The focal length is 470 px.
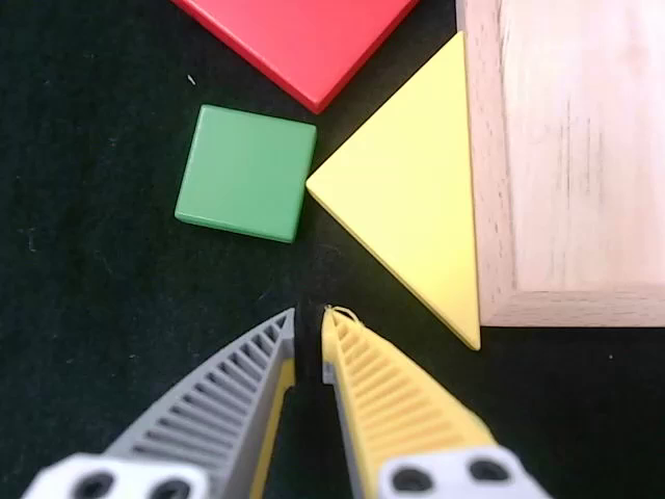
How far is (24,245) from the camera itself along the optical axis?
140 millimetres

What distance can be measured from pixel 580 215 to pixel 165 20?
0.139 metres

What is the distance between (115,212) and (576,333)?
13.8 centimetres

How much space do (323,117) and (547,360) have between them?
0.096 m

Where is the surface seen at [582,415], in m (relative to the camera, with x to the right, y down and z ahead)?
(0.073, 0.048, 0.133)

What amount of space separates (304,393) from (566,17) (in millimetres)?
138

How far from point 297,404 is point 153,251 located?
61 mm

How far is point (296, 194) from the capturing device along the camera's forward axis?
0.136m

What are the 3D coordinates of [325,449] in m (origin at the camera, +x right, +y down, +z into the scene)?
(0.001, 0.057, 0.132)

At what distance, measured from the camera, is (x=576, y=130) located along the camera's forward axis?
0.142 metres

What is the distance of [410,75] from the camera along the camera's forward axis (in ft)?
0.476

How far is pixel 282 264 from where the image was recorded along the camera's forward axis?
13.8 centimetres

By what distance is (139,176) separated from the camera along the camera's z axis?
14.2cm

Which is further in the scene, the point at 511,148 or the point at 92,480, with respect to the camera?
the point at 511,148

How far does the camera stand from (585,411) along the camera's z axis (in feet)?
0.437

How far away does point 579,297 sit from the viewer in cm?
13.5

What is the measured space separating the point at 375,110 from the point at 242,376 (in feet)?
0.291

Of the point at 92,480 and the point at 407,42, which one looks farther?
the point at 407,42

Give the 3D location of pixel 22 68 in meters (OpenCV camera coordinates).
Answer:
(-0.093, -0.054, 0.146)

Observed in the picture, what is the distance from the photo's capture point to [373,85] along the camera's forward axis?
14.5 centimetres
